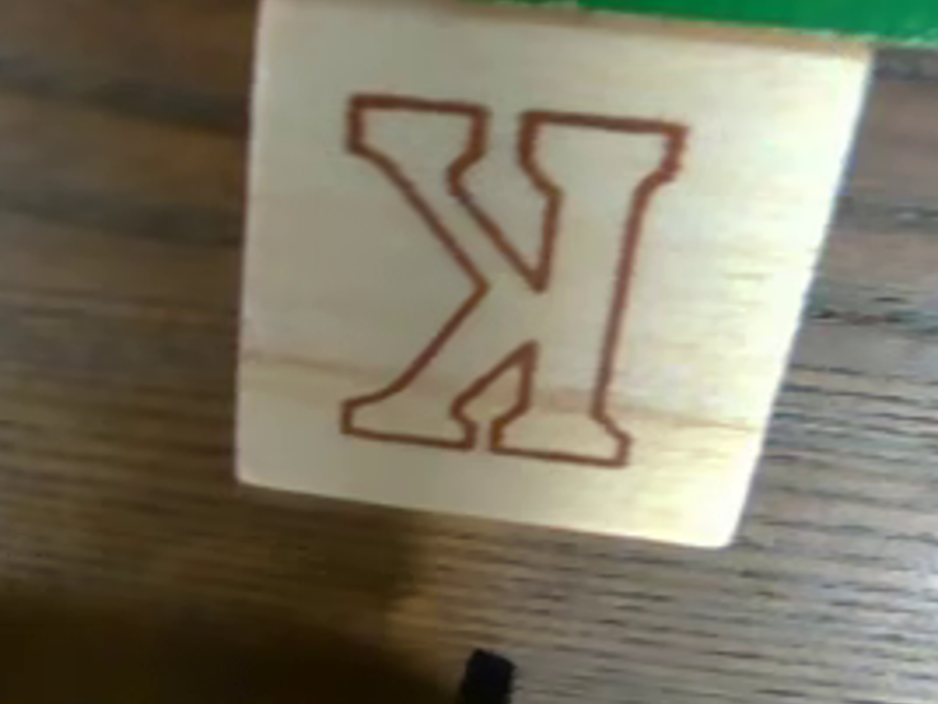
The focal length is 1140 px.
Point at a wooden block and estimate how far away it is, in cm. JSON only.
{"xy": [547, 173], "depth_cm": 6.0}
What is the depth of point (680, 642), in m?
0.110
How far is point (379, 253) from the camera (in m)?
0.063
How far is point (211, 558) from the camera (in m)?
0.114
